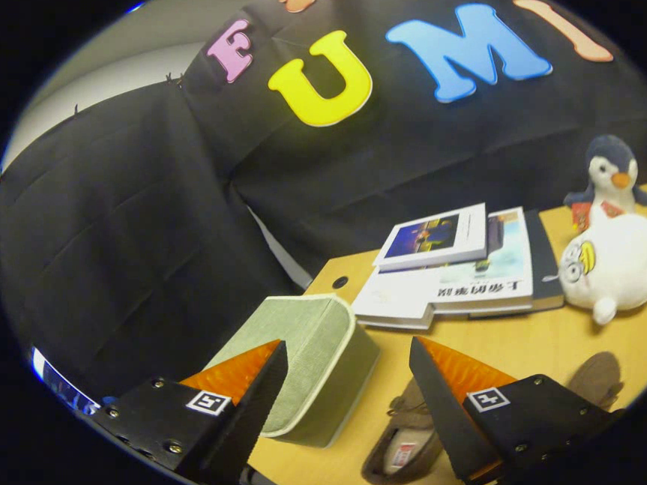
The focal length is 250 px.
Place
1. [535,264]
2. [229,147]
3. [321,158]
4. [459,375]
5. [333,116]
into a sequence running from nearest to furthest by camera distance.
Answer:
[459,375]
[535,264]
[333,116]
[321,158]
[229,147]

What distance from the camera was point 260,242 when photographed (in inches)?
45.32

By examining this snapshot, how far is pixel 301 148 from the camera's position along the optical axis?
783mm

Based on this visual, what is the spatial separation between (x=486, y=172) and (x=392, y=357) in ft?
1.770

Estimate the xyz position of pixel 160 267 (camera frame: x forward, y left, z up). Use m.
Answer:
(0.849, 0.677, -0.112)

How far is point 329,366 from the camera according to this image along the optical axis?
0.282 meters

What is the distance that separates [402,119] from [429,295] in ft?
1.672

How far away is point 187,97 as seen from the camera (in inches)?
36.53

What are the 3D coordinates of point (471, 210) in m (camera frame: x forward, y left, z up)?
(0.467, -0.322, 0.083)

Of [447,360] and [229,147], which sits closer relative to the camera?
[447,360]

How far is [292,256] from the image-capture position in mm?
1173

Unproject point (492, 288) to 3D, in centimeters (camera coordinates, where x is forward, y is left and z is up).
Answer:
(29.3, -24.6, -7.9)

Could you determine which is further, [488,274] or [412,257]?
[412,257]

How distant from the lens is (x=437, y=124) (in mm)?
504

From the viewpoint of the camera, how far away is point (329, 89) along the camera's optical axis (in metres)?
0.605

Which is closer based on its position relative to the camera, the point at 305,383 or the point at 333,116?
the point at 305,383

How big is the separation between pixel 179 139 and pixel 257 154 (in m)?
0.506

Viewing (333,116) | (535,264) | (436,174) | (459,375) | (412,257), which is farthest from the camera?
(333,116)

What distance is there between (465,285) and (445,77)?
1.804 ft

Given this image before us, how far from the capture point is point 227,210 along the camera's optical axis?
1.082m

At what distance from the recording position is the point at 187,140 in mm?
996

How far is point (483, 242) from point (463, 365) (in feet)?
1.122

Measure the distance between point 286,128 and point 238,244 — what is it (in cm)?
61.1
